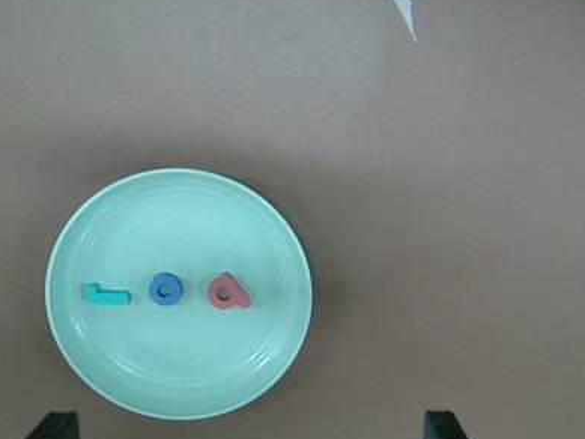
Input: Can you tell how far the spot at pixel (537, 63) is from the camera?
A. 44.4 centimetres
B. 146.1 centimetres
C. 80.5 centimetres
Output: A. 44.4 centimetres
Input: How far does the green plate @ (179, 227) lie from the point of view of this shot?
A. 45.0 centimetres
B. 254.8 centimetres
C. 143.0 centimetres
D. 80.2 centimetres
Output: A. 45.0 centimetres
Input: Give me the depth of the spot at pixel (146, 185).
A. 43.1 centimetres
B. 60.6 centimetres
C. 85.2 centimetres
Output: A. 43.1 centimetres
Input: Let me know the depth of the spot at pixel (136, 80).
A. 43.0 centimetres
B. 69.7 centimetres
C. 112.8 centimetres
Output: A. 43.0 centimetres
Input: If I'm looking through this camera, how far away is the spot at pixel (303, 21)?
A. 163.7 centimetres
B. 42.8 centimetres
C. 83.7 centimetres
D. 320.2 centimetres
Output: B. 42.8 centimetres
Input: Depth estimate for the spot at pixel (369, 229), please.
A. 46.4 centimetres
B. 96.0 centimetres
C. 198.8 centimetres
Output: A. 46.4 centimetres
